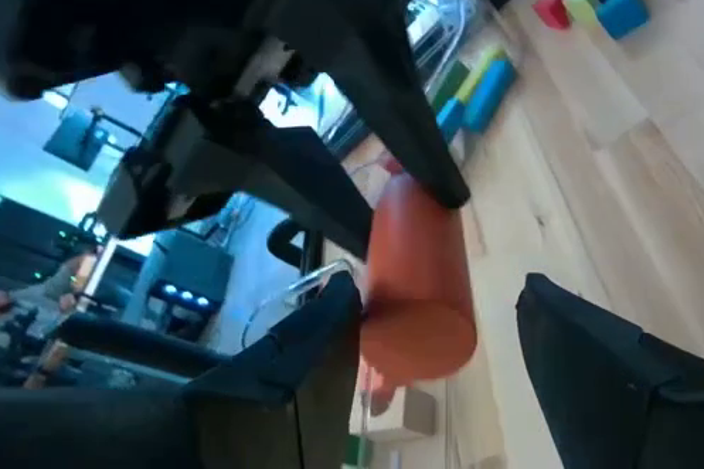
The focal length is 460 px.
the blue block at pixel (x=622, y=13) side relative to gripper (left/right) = right
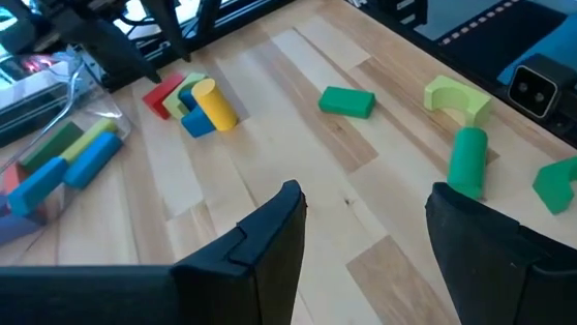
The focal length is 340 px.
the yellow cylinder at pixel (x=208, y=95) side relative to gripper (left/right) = left
